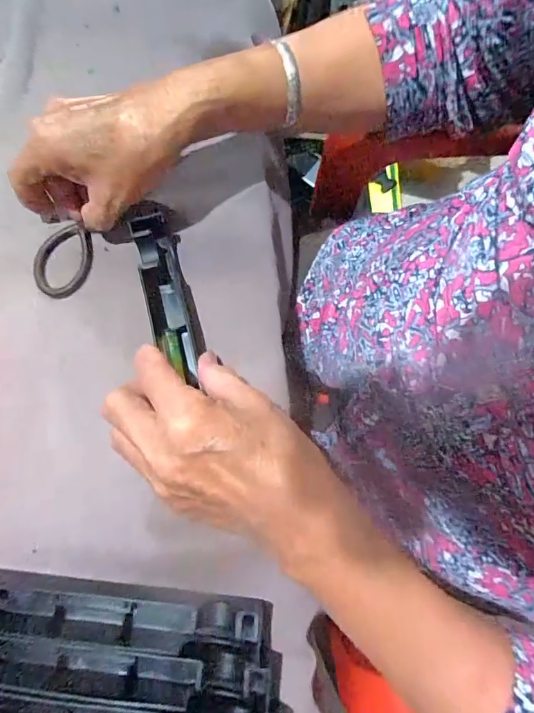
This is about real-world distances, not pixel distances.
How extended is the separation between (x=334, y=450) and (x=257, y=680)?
15.9 cm

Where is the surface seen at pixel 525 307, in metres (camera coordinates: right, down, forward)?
(0.125, -0.024, 0.216)

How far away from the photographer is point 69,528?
276mm

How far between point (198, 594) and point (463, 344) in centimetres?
21.2

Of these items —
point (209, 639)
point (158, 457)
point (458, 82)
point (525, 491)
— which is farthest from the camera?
point (458, 82)

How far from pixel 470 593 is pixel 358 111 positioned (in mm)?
343

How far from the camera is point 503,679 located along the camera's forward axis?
0.21m

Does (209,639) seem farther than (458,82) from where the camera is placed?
No

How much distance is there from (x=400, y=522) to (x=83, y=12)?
0.50 meters

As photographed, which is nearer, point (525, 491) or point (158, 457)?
point (158, 457)

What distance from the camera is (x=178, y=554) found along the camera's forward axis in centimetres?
27.0

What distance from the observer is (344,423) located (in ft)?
1.11

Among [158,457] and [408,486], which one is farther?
[408,486]

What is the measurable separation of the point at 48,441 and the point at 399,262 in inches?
11.05

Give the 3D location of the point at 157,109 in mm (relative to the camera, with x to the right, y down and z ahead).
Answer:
(-63, -142, 240)

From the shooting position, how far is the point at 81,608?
25.9 cm

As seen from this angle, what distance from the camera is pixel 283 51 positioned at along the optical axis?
0.846 ft

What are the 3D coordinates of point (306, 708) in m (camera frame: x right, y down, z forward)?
(0.021, 0.197, 0.256)

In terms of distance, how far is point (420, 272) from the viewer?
30.2 cm

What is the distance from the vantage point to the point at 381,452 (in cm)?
31.9

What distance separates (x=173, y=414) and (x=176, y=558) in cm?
11.7

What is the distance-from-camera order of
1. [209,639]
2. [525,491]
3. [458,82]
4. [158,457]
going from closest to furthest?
[158,457] → [525,491] → [209,639] → [458,82]

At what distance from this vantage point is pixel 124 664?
24.6cm
